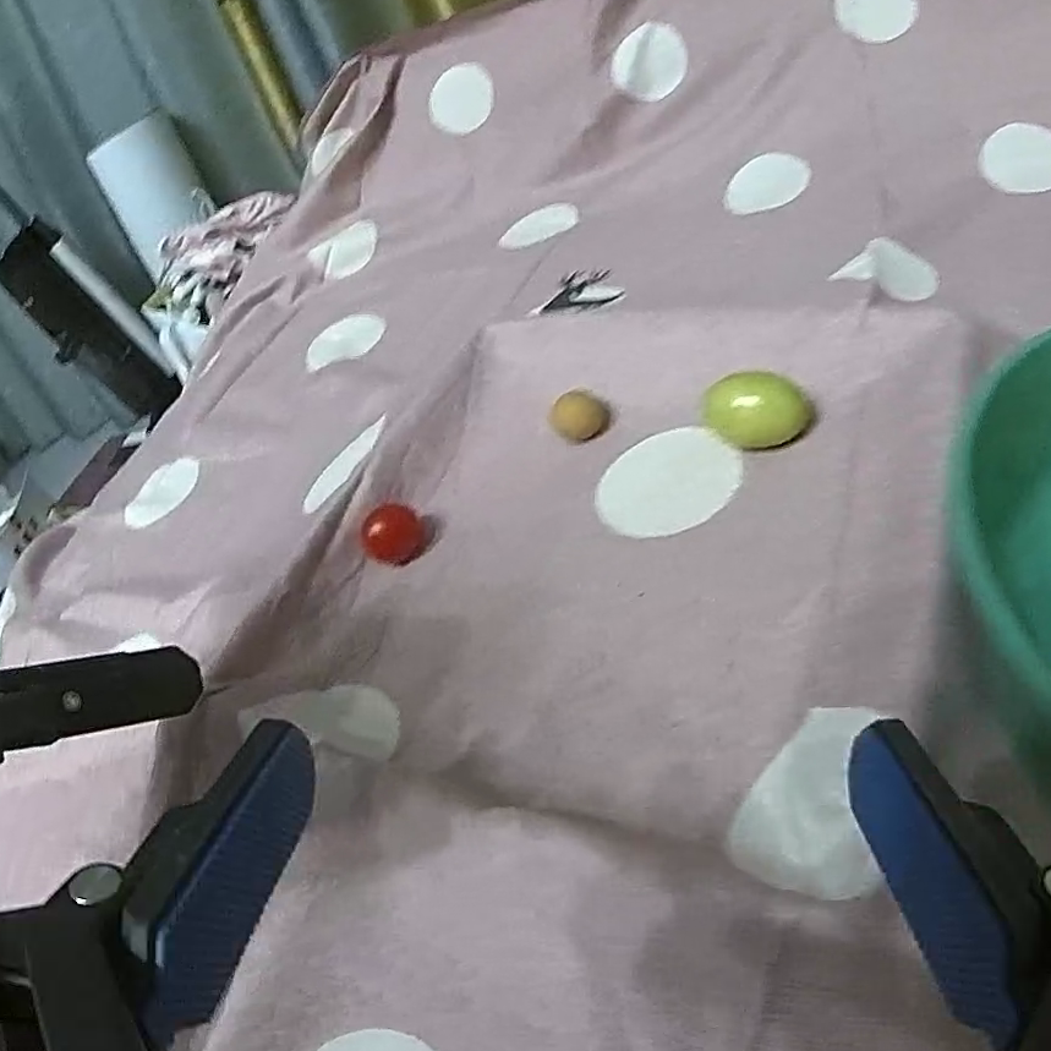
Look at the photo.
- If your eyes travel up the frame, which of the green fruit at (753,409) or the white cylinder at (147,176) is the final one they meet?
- The white cylinder.
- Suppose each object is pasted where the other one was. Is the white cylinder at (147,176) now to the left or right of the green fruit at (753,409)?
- Right.
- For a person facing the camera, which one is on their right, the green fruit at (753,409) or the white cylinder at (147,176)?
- The white cylinder.
